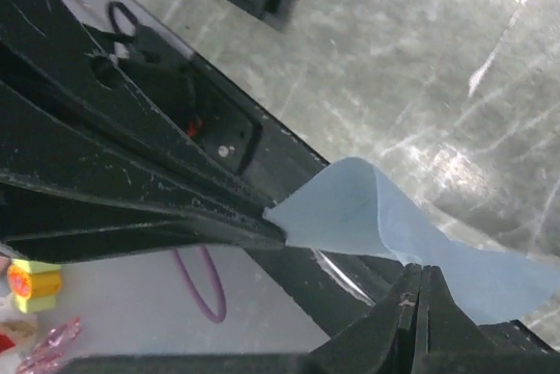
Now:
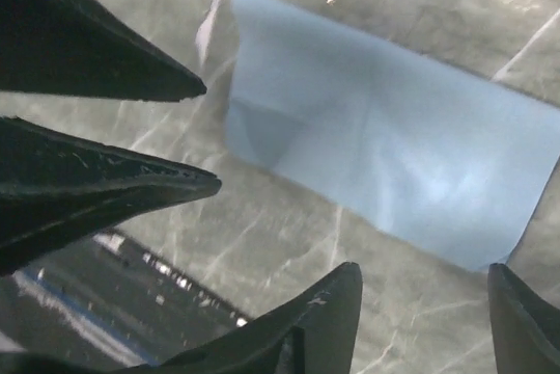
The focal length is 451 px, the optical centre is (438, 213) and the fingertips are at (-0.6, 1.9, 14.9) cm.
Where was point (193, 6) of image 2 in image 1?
[472, 60]
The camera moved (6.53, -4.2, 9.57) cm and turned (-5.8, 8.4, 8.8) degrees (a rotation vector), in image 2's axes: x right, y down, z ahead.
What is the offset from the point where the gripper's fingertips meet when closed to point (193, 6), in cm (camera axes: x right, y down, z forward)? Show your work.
In image 1: (472, 60)
Lens distortion: small
Corrected for the turn = (472, 60) rotated by (5.8, -8.4, -8.8) degrees = (377, 8)
Shift in x = 377 - 193 = 184 px
Pixels from centre = 377 - 438 = -61 px
Depth = (focal length * move right - pixels from centre * move ahead) / shift = (451 * 6.53 - (-61) * 9.57) / 184 = (2945.03 - (-583.77)) / 184 = 3528.8 / 184 = 19.2 cm
Right of the camera: about -10.6 cm
Down from the camera: about -8.9 cm
Offset = (right, down, depth) - fingertips = (-10.6, -8.9, 19.2) - (-0.6, 1.9, 14.9) = (-10.0, -10.8, 4.3) cm
Between the fingers? no
